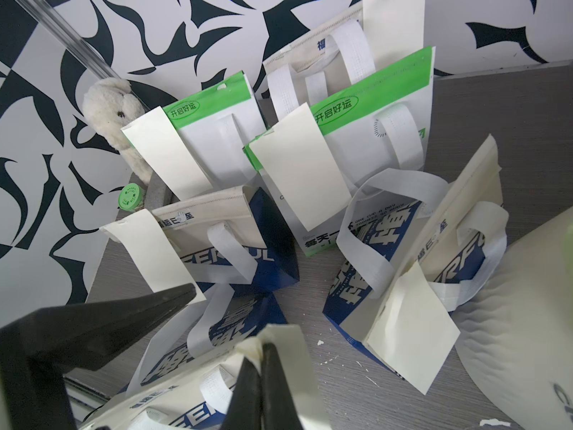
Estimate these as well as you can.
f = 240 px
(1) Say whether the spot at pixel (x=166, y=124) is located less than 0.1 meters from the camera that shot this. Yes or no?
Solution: No.
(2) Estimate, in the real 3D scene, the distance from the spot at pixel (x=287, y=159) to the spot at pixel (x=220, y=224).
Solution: approx 0.104 meters
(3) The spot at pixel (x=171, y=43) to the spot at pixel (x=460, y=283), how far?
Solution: It's about 0.682 meters.
